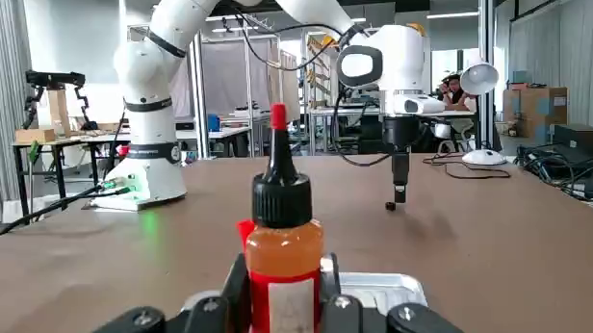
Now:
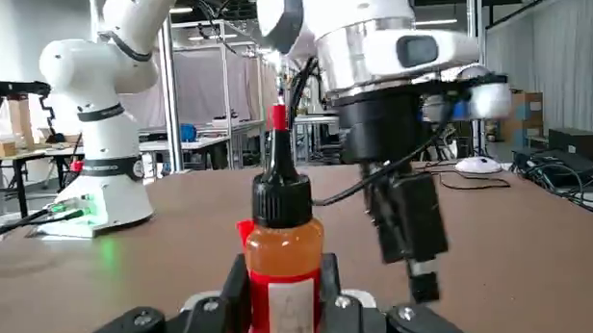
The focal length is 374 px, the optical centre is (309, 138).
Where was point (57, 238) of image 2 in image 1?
[107, 210]
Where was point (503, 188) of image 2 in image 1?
[504, 178]
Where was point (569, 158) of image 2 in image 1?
[568, 152]
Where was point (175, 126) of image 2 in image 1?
[203, 116]
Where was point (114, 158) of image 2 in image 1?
[155, 143]
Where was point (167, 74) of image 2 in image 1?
[197, 67]
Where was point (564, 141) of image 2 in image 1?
[567, 137]
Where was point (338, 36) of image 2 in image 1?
moved
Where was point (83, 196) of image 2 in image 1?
[129, 176]
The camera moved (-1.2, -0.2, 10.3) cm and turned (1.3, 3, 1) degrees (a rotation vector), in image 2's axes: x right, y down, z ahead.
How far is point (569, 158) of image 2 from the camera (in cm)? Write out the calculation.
In image 1: (568, 152)
Lens distortion: small
Without the rotation = (568, 152) rotated by (-1.3, -3, -1) degrees = (541, 156)
Shift in x = 541 - 569 = -28 px
Pixels from centre = 541 - 309 = 232 px
Depth = (focal length × move right - pixels from centre × move ahead) / shift = (374 × (-1.2) - 232 × 10.3) / (-28) = (-448.8 - 2389.6) / (-28) = -2838.4 / (-28) = 101.4 cm
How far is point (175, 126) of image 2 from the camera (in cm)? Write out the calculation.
In image 1: (203, 116)
Lens distortion: small
Without the rotation = (203, 116) rotated by (-1.3, -3, -1) degrees = (181, 126)
Shift in x = 181 - 175 = 6 px, too small to triangulate
Estimated depth ≈ 147.6 cm
